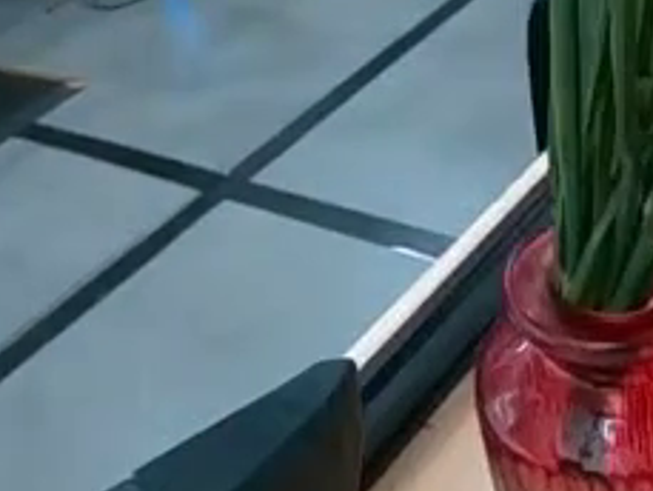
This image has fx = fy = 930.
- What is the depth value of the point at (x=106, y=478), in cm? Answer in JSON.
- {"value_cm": 143}
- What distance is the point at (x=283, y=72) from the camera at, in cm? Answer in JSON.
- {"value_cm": 243}
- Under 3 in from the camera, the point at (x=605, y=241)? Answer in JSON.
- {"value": false}
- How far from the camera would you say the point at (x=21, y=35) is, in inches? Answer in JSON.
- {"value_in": 118}
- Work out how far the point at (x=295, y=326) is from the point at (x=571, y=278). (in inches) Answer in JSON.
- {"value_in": 59}
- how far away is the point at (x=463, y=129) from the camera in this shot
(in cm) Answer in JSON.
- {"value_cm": 199}
